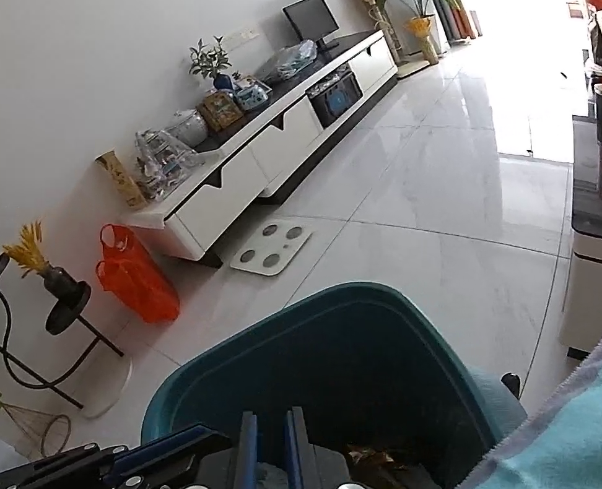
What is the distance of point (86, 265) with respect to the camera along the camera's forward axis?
157.1cm

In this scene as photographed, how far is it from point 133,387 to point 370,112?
2.07 meters

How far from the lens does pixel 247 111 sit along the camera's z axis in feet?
6.10

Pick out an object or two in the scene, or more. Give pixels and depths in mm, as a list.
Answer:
- orange bag [134,279]: 1508 mm
- white TV cabinet [264,149]: 1787 mm

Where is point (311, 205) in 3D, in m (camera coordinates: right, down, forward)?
(0.051, -0.181, 1.769)

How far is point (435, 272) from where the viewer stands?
1.18 meters

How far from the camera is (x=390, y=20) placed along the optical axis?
2.67 meters

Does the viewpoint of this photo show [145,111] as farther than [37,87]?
Yes

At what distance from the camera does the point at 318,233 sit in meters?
1.58

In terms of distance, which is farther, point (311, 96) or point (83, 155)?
point (311, 96)

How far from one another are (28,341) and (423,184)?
6.137 feet

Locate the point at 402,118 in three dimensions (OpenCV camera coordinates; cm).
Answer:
(60.3, -76.7, 212.9)

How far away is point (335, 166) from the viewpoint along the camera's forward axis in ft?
6.43

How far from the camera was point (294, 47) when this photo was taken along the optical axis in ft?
7.14

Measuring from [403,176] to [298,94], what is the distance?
0.70 m

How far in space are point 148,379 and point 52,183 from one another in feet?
3.22

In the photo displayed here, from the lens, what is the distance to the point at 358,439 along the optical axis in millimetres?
307

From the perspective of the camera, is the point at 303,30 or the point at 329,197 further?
the point at 303,30
